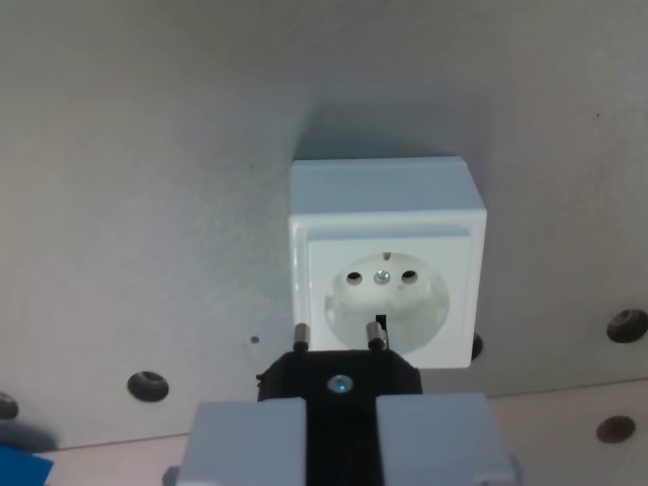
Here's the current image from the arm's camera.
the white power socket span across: 5.9 centimetres
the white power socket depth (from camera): 18.7 centimetres
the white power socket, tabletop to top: 5.1 centimetres
